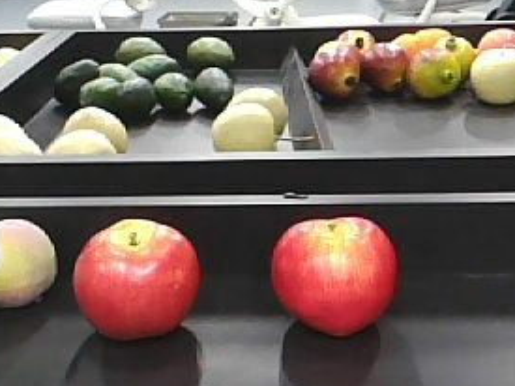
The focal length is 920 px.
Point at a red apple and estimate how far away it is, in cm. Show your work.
Pixel: (135, 276)
Endpoints: (115, 339), (154, 221)
Span in pixels = √((154 - 115)² + (339 - 221)²) = 124 px
Actual span ≈ 9.7 cm
Depth = focal length · actual span / span in pixels = 920 · 9.7 / 124 = 72.0 cm
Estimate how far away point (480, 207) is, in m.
0.81
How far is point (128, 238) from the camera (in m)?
0.72
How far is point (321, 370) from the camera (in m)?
0.69
